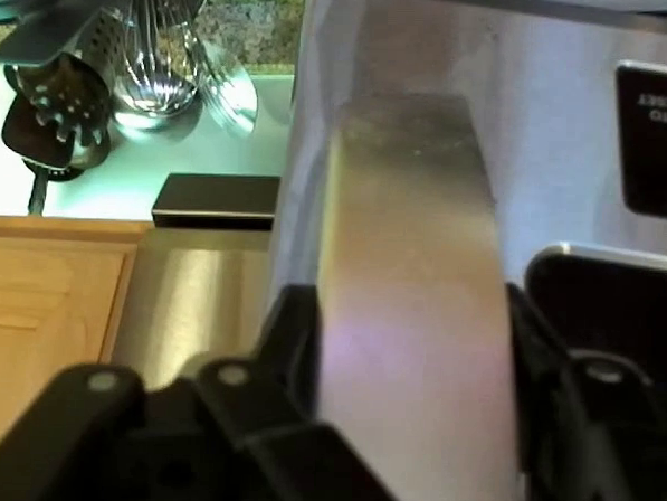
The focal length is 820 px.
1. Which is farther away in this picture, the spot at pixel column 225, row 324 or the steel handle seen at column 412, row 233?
spot at pixel column 225, row 324
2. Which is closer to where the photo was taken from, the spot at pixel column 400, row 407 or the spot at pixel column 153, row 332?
spot at pixel column 400, row 407
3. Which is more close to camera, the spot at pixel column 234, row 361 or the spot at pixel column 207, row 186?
spot at pixel column 234, row 361
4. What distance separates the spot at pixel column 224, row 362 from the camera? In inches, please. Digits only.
5.0
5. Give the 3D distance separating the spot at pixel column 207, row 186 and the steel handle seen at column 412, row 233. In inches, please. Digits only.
10.2
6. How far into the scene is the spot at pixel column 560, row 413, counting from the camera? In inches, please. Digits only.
5.4
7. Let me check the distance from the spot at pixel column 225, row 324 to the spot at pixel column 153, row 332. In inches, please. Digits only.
1.3
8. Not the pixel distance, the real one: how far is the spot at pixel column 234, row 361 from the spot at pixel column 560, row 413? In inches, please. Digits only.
2.1
